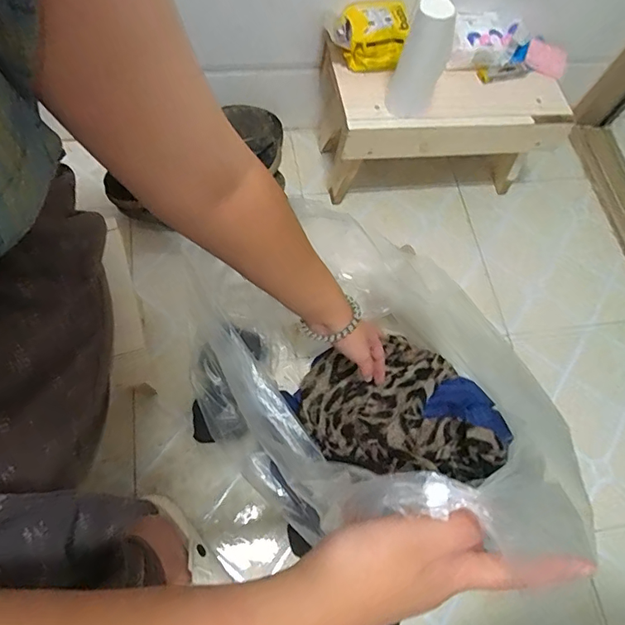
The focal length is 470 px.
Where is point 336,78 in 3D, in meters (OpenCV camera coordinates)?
(0.034, -0.343, 0.687)

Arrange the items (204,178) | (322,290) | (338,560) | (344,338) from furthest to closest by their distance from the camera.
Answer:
(344,338) → (322,290) → (204,178) → (338,560)

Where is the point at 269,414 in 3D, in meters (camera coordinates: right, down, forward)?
(-0.050, 0.116, 0.542)

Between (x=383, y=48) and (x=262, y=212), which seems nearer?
(x=262, y=212)

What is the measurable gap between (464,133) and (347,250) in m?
0.29

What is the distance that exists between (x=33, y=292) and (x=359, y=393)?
45.7 centimetres

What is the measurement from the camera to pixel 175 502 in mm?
618

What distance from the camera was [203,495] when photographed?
0.65m

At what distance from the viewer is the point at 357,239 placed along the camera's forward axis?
1.881 ft

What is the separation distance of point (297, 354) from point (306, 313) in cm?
23.5

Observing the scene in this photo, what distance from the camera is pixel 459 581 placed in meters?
0.26

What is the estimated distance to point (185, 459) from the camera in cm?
66.1

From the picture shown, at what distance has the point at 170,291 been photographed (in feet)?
2.49

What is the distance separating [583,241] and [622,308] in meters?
0.14

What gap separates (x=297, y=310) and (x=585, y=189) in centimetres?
71.5

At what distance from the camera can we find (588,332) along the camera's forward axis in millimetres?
814

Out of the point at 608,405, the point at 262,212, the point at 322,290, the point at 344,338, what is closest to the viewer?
the point at 262,212

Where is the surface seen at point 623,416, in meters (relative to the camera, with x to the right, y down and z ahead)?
(0.486, 0.163, 0.771)

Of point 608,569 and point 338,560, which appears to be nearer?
point 338,560

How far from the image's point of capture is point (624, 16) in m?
0.87

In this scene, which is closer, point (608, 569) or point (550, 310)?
point (608, 569)

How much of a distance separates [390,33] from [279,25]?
260 millimetres

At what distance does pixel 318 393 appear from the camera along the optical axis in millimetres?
674
